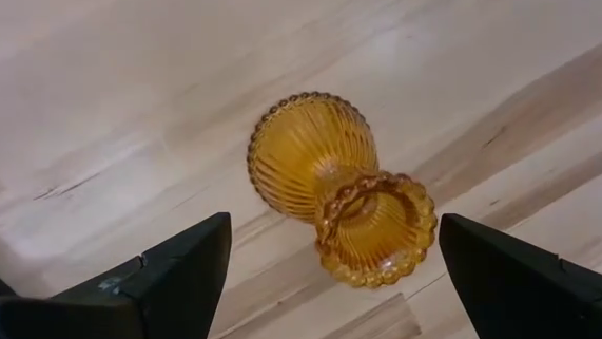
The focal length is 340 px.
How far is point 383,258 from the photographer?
111mm

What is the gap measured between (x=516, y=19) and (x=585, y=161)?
117 millimetres

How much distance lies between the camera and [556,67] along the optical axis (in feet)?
0.684

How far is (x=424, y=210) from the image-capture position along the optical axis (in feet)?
0.354

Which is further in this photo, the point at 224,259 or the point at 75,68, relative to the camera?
the point at 75,68

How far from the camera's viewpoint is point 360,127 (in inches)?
6.74

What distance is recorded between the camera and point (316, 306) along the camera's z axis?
0.228m

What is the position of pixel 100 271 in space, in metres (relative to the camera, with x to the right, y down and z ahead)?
(-0.113, 0.058, 0.192)

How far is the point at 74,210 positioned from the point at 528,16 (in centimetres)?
27.5

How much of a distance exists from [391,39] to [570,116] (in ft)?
0.455

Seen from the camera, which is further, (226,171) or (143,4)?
(226,171)

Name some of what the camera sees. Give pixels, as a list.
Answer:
- amber glass candle holder (328, 183)

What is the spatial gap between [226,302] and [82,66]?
15.3cm

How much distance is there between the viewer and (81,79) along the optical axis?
0.163 m

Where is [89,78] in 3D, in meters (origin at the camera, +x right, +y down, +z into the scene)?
(-0.101, -0.043, 0.164)

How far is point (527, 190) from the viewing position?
233mm

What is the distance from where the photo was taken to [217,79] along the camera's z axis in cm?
17.5

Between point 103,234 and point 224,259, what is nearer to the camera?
point 224,259
